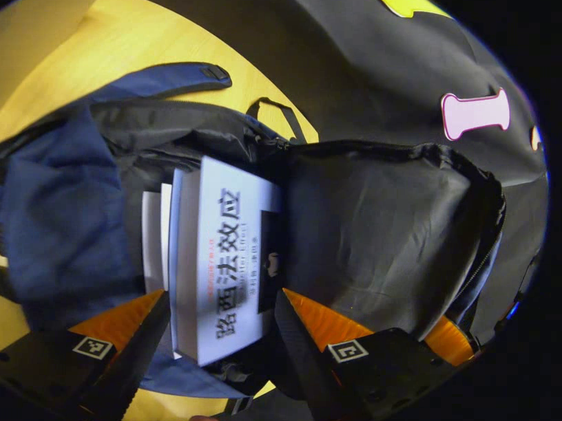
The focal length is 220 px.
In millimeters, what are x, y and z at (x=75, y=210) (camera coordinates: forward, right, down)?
(91, -126, 0)

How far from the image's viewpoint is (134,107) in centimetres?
10.9

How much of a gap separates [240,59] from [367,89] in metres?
0.254

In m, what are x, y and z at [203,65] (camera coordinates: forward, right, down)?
(0.222, -0.091, -0.228)

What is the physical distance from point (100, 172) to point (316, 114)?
48.6 cm

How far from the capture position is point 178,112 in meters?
0.129

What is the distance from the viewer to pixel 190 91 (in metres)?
0.208

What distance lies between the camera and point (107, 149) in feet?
0.328

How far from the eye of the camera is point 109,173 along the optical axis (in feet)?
0.357

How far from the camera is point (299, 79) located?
36.3cm

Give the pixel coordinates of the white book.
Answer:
(221, 259)

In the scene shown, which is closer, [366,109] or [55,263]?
[55,263]

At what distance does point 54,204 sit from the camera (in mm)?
78

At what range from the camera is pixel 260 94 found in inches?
13.70

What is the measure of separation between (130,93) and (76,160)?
102mm

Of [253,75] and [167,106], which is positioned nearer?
[167,106]

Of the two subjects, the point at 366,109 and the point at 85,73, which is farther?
the point at 366,109

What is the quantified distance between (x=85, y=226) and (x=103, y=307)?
72 mm
